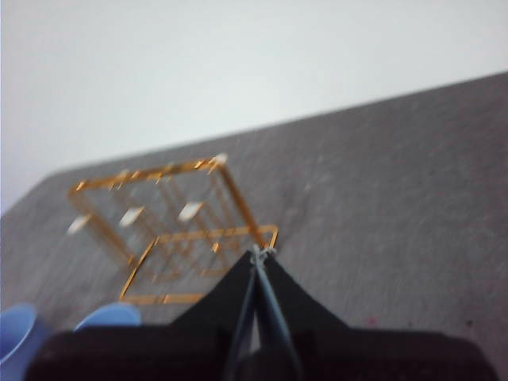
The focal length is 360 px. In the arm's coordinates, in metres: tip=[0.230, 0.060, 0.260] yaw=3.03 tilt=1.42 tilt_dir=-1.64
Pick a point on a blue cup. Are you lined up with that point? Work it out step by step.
Blue cup: at (28, 333)
Spot straight below the gripper: below the image
Gap right in the image ≈ -0.299 m
Gap up in the image ≈ 0.147 m
Image right, in the arm's axes = (cos(yaw), sin(yaw)) = (cos(3.03), sin(3.03)) = (-0.994, 0.111)
Image up, in the arm's axes = (-sin(yaw), cos(yaw)) = (-0.111, -0.994)
Move = gap right * image right + gap up * image up = -0.299 * (-0.994, 0.111) + 0.147 * (-0.111, -0.994) = (0.281, -0.179) m
Target = tip + move = (0.230, 0.060) + (0.281, -0.179) = (0.511, -0.119) m
Distance to move = sqrt(0.281^2 + (-0.179)^2) = 0.333 m
Lined up (within 0.02 m)? 0.333 >= 0.02, so no
